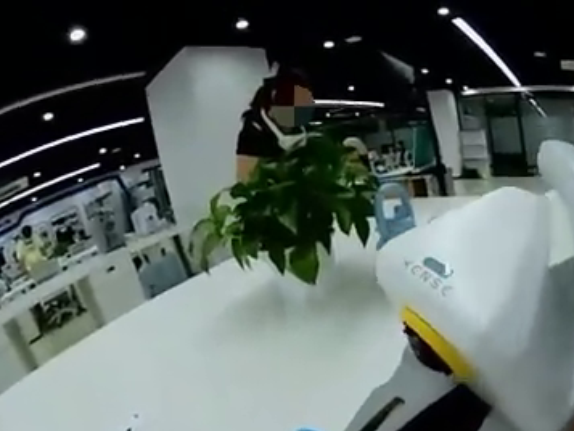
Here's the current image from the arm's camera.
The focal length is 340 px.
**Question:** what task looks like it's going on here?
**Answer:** it's not clear, but the white device seems to be held or moved over a table.

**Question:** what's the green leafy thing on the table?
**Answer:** a plant

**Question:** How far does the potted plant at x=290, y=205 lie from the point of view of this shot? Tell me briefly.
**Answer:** Somewhere near 590 millimeters.

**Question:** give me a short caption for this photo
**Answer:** a wide-angle view of a leafy green plant on a white table in an office, with a person behind it and white equipment on the right.

